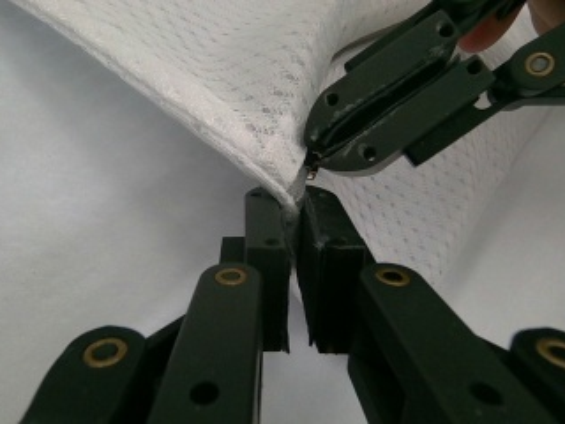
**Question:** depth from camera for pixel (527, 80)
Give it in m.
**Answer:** Somewhere near 0.087 m.

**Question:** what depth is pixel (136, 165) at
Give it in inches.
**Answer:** Its depth is about 4.7 in.

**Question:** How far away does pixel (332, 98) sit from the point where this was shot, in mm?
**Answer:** Looks like 97 mm.

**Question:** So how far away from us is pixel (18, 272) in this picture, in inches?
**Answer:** That's 3.8 in.

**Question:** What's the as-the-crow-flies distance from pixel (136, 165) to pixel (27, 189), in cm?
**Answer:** About 3.2 cm.

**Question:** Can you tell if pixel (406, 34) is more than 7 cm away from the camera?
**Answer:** yes

